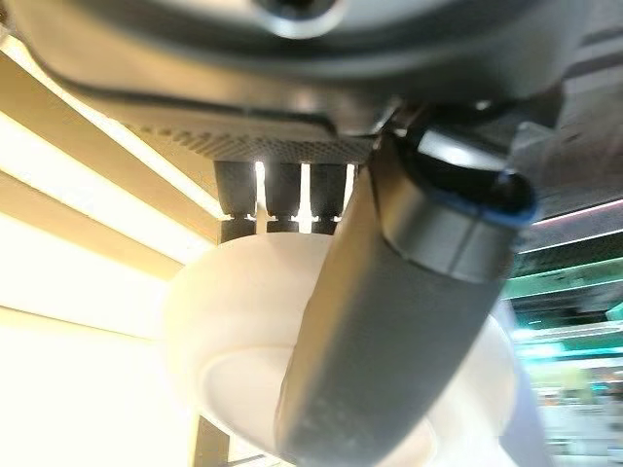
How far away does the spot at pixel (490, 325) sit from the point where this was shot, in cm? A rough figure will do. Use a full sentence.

The distance from the camera to the spot at pixel (490, 325) is 10 centimeters.

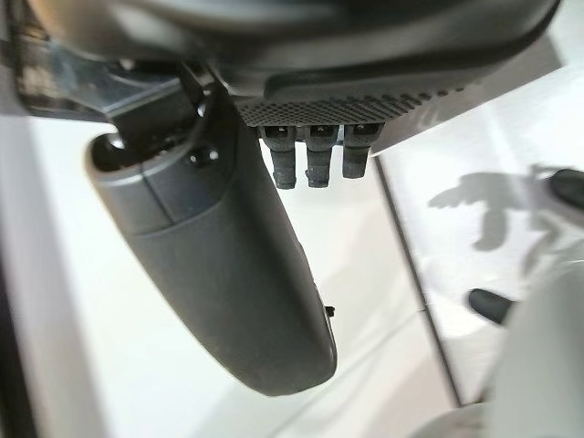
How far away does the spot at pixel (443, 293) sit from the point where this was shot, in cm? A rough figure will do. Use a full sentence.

The distance from the camera to the spot at pixel (443, 293) is 70 centimeters.

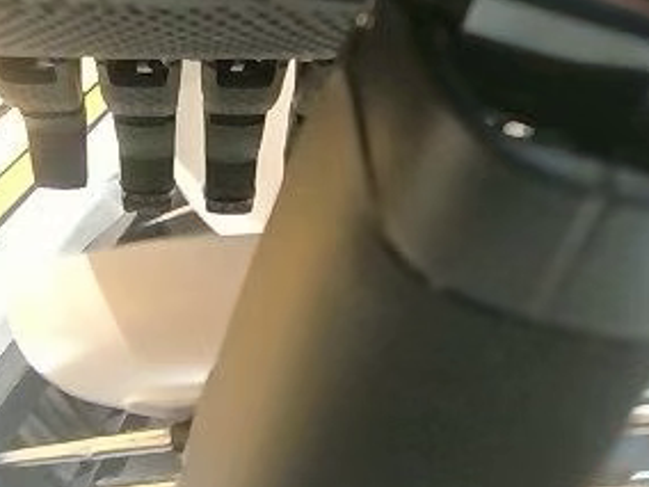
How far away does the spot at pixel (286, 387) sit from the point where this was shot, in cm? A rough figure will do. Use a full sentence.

The distance from the camera to the spot at pixel (286, 387) is 7 centimeters.

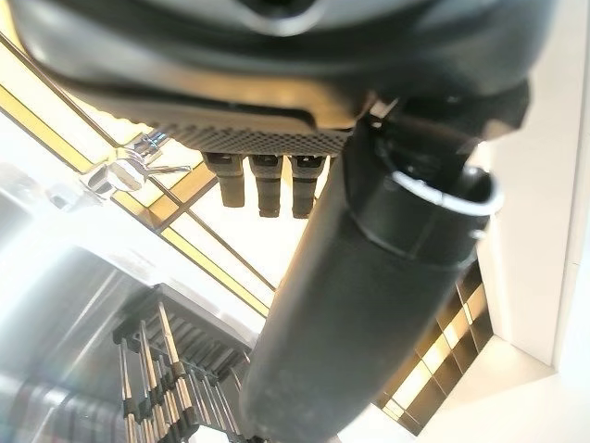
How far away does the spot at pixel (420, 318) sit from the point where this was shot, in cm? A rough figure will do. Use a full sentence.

The distance from the camera to the spot at pixel (420, 318) is 6 centimeters.

